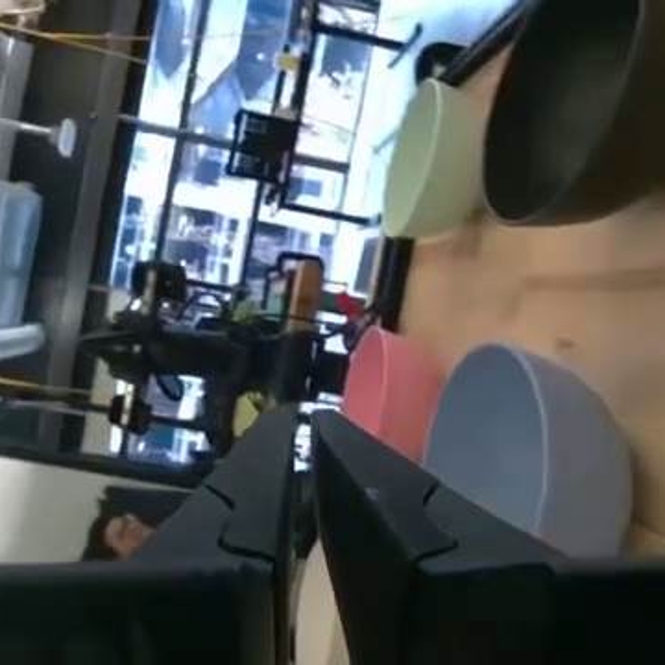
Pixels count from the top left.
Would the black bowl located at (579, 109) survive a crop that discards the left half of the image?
yes
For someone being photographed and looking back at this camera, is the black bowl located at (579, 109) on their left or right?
left
